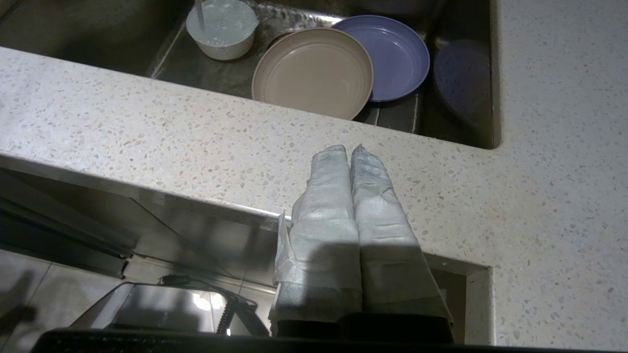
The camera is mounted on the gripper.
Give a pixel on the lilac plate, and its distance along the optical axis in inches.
(394, 54), 21.9 in
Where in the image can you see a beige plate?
(312, 73)
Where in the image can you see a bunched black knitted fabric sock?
This photo doesn't show any bunched black knitted fabric sock.
